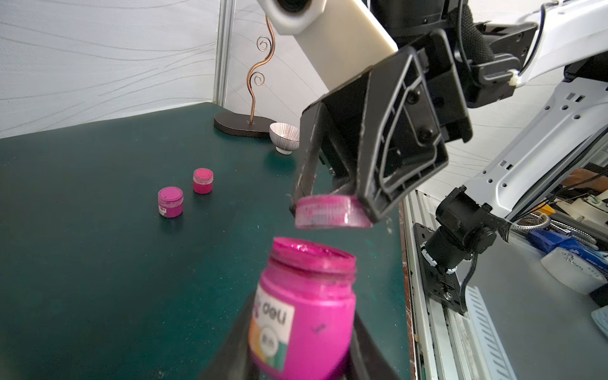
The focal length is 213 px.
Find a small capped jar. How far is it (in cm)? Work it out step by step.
Location: (170, 201)
Endpoints: (170, 187), (170, 218)
Size in the image = 218 − 187 = 31 px
True size ≈ 4.5 cm
Distance from the camera = focal length × true size ÷ size in the image = 213 × 4.5 ÷ 31 = 30.9 cm
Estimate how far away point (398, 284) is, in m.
0.37
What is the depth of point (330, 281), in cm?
6.4
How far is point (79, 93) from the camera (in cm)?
43.2
